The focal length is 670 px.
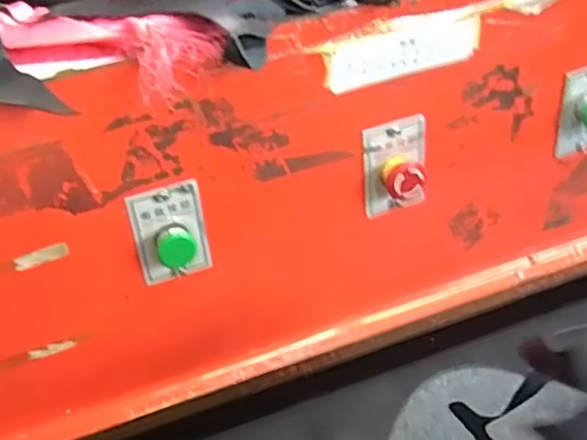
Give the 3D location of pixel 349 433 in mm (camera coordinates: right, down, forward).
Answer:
(54, 210, 669)

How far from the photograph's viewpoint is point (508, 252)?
0.741 metres

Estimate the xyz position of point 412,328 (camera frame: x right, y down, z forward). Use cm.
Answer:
(12.2, 11.3, 71.0)

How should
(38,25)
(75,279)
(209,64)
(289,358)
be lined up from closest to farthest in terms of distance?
(209,64)
(38,25)
(75,279)
(289,358)

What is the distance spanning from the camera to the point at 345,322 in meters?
0.723

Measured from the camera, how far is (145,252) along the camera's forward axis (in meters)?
0.559

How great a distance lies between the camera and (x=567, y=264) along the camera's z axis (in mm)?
765

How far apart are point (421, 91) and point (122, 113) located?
0.265 meters

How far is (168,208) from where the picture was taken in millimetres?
546

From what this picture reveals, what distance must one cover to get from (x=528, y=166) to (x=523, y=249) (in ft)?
0.344

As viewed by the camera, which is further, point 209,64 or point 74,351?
point 74,351

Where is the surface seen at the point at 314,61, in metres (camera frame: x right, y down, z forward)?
(0.016, -0.127, 0.533)

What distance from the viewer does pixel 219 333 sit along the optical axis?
2.276 feet

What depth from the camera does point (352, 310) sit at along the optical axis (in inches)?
28.38

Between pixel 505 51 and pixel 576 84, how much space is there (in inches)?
3.91

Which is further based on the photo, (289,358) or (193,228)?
(289,358)

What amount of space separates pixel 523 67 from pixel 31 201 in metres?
0.445

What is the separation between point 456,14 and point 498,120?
127 millimetres

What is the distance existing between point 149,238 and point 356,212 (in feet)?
0.754

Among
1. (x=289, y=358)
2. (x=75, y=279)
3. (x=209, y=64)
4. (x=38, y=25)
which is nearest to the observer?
(x=209, y=64)

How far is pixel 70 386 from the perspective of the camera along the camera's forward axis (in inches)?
23.93

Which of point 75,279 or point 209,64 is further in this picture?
point 75,279

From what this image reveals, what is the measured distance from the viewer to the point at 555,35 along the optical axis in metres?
0.614
